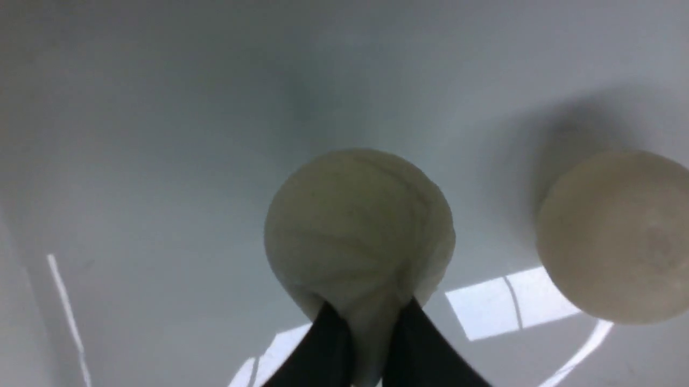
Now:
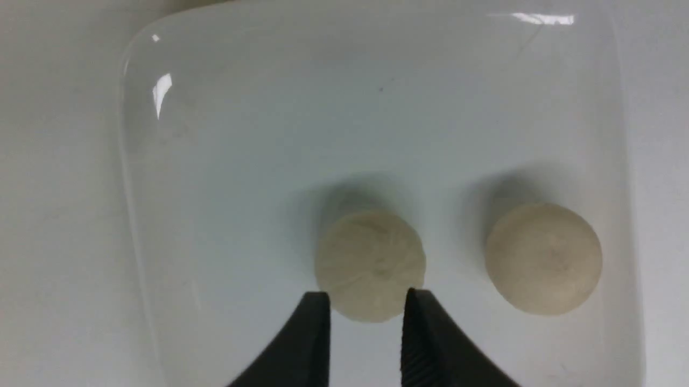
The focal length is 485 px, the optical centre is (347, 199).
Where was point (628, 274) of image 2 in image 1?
out of view
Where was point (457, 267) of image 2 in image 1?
[491, 244]
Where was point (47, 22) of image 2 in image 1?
out of view
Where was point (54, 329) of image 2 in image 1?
out of view
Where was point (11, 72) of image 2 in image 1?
out of view
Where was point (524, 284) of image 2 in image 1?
[601, 284]
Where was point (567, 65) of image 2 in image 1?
out of view
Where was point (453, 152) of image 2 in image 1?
[492, 71]
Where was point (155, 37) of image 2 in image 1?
out of view
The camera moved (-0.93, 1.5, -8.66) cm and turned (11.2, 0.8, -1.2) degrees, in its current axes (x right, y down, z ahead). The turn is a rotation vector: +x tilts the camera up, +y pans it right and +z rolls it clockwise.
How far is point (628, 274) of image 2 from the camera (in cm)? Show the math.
In image 1: out of view, so can't triangulate
Depth ≈ 26.4 cm
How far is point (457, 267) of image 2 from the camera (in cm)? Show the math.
In image 1: (491, 244)
Lens distortion: small
Corrected for the turn = (491, 244) rotated by (-11.2, -0.8, 1.2) degrees = (487, 345)
Shift in y = 345 − 267 = 78 px
Pixels from centre = 345 − 199 = 146 px
Depth = (focal length × move down − pixels from centre × move ahead) ÷ shift = (485 × 1.5 − 146 × (-8.66)) ÷ 78 = (727.5 − (-1264.36)) ÷ 78 = 1991.86 ÷ 78 = 25.5 cm
